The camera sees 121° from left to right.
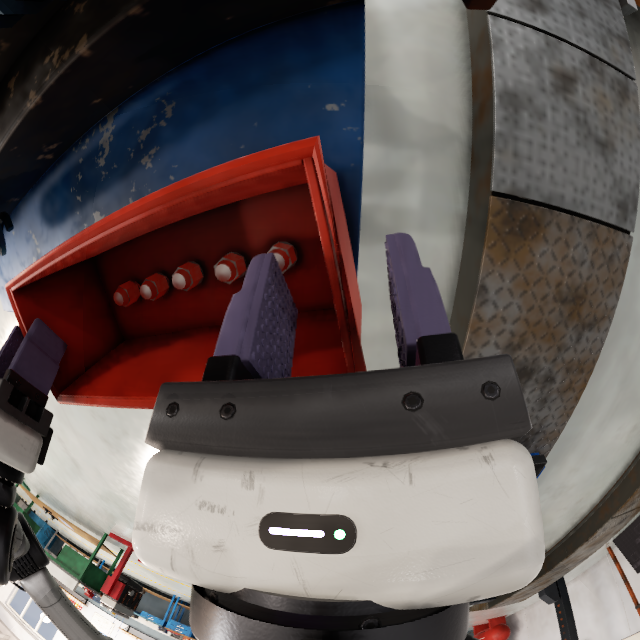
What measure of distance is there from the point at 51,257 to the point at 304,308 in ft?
0.652

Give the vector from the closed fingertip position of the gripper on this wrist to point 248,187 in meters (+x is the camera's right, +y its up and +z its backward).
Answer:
(-0.044, 0.049, -0.012)

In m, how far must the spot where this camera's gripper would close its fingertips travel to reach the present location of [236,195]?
0.091

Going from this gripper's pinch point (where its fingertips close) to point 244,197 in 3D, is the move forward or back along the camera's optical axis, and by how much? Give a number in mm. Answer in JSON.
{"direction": "forward", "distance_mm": 74}

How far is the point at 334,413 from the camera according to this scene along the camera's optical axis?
0.063 m

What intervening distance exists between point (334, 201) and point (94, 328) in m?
0.272

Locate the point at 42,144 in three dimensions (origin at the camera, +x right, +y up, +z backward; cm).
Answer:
(-27.1, 17.1, -16.8)

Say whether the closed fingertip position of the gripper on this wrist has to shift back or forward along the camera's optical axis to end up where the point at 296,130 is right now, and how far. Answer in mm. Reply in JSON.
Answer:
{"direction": "forward", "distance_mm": 67}

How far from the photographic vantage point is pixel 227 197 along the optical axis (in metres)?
0.165

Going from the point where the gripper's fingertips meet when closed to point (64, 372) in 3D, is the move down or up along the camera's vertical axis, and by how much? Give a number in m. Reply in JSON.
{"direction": "down", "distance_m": 0.068}

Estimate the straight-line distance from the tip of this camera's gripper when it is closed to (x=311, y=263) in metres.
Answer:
0.109

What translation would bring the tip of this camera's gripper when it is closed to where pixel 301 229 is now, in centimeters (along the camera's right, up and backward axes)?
(-2.1, 5.1, -9.5)

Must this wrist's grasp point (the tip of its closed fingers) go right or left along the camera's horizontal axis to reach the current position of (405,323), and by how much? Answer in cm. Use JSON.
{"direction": "right", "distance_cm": 1.7}

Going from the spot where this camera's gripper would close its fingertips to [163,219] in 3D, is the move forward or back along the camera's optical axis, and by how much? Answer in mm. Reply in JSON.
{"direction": "forward", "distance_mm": 39}

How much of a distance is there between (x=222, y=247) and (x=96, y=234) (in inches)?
4.70

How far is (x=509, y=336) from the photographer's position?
64.1cm

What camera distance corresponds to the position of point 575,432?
0.949m

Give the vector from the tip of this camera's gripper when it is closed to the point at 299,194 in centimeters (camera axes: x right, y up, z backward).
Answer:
(-2.3, 7.6, -8.4)

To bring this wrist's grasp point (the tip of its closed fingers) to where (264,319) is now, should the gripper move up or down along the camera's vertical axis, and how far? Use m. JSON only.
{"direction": "down", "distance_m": 0.019}

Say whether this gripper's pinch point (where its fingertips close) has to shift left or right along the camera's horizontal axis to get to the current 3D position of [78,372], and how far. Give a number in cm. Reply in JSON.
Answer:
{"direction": "left", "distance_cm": 24.3}
